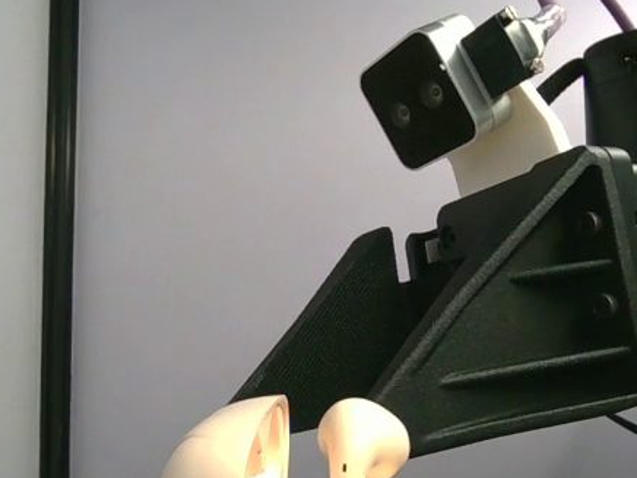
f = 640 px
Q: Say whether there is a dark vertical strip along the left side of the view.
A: Yes, a dark vertical strip runs along the left side.
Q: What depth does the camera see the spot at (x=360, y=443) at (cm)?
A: 11.8 cm
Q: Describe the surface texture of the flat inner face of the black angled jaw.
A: It is covered in fine ridges.
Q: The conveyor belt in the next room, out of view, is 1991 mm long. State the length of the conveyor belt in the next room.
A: The conveyor belt is 1991 mm long.
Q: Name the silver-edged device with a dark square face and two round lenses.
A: It is a small camera.
